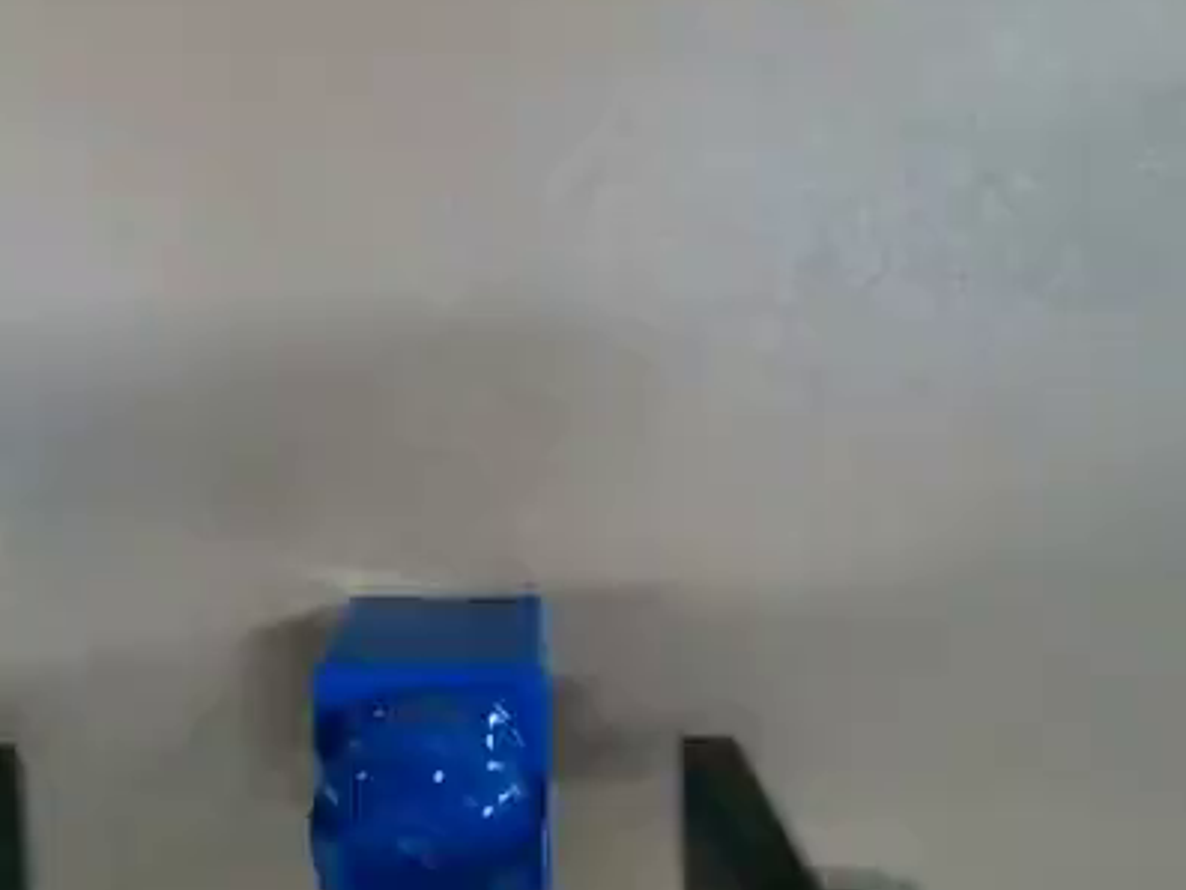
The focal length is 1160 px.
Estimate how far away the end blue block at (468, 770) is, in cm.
14.7
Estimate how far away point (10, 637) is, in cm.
19.2
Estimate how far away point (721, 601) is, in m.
0.183
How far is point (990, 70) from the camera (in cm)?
17.8
